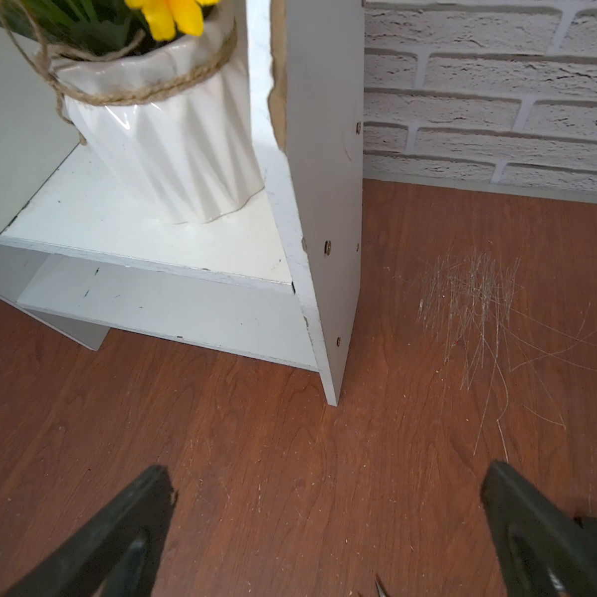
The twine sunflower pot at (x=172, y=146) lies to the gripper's left.
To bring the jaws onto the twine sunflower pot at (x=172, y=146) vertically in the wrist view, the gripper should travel 7.6 cm up.
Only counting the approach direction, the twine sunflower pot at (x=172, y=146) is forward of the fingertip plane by 10.1 cm.
